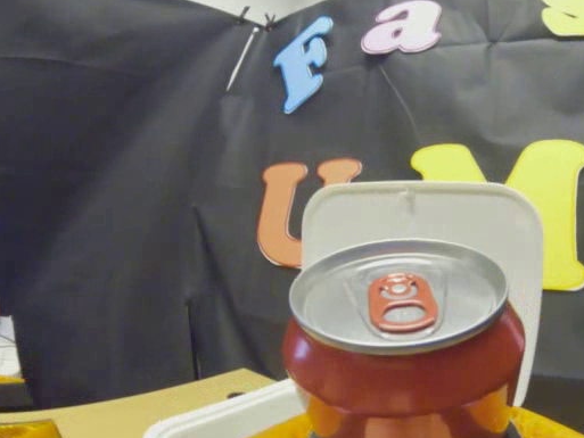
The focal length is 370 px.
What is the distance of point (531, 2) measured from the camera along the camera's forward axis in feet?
1.828

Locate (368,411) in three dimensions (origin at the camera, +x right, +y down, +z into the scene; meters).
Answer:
(0.014, 0.049, 0.070)

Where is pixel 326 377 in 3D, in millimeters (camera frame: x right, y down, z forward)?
(6, 42, 78)

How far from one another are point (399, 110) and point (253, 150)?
50.3 cm

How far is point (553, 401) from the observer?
1.326 feet

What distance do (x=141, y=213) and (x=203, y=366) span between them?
1.966 feet

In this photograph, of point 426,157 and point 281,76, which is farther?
point 281,76

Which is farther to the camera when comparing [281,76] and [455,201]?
[281,76]

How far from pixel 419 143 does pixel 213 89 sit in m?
0.850

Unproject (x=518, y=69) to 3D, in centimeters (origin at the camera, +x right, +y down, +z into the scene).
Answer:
(41.7, -35.6, 56.3)

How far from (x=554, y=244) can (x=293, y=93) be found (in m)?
0.834

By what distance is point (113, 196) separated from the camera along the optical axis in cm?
106.0

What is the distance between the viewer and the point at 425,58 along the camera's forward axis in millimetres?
729

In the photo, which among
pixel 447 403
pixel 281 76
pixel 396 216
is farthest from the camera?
pixel 281 76

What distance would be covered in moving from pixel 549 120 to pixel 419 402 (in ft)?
2.153

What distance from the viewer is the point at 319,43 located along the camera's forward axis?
99.7 cm

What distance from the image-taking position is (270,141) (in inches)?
41.56

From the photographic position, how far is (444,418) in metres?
0.066

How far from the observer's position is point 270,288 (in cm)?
95.5

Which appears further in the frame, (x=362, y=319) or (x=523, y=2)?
(x=523, y=2)

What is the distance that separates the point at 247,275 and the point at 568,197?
84.0 centimetres

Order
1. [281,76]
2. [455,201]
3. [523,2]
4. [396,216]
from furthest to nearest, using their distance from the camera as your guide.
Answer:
1. [281,76]
2. [523,2]
3. [396,216]
4. [455,201]

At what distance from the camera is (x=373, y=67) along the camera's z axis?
0.844m
